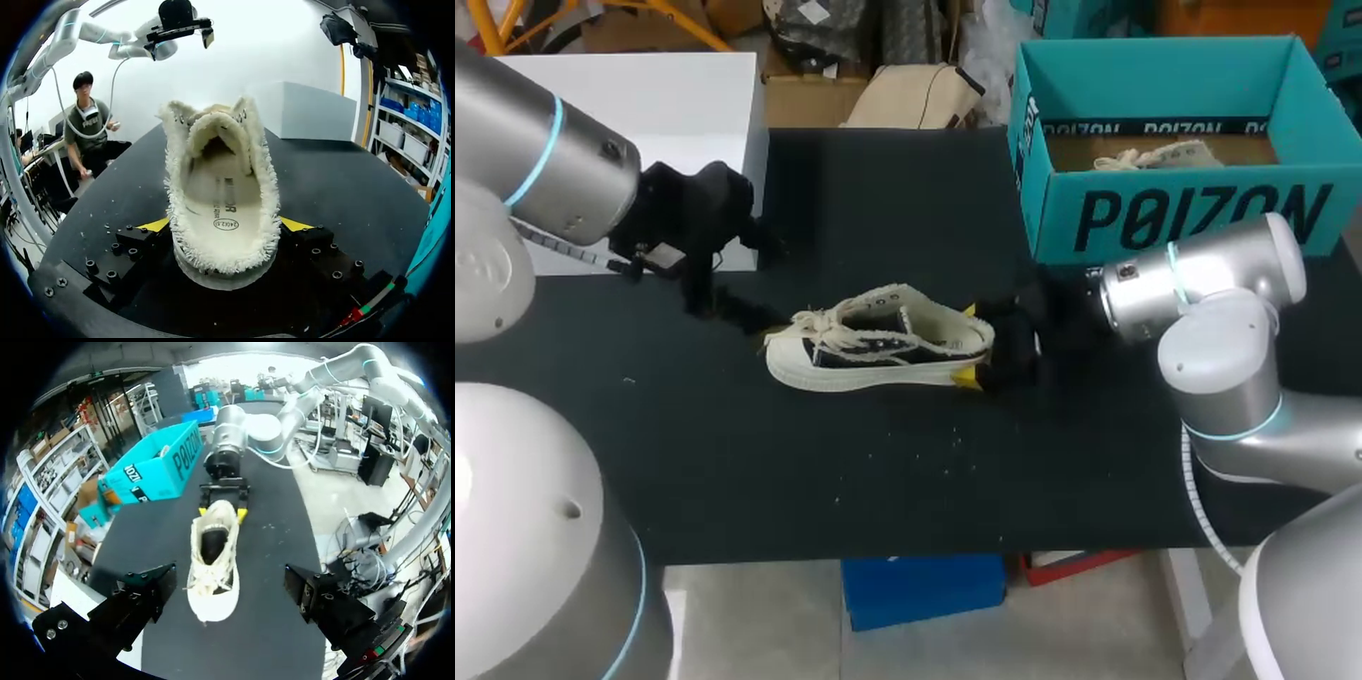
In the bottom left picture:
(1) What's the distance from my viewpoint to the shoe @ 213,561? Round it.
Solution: It's 10 inches away.
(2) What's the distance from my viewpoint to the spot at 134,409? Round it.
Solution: It's 98 inches away.
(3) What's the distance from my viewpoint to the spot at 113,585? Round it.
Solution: It's 11 inches away.
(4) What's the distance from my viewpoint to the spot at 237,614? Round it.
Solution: It's 9 inches away.
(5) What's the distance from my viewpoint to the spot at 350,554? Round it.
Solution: It's 29 inches away.
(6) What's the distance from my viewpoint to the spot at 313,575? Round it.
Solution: It's 3 inches away.
